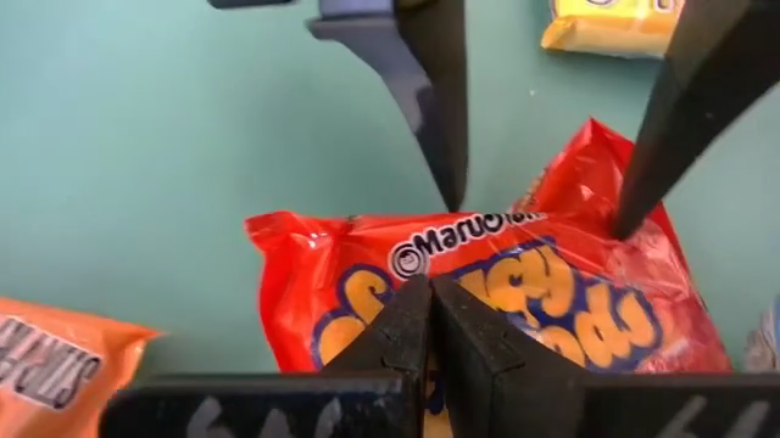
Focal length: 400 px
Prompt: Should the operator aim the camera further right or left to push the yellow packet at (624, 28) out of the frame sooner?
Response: left

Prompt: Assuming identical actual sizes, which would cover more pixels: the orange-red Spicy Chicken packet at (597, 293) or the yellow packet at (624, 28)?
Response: the orange-red Spicy Chicken packet

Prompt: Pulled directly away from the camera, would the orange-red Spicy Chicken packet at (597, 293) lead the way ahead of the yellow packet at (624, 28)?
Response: no

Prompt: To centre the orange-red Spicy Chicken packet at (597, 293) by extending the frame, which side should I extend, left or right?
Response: right

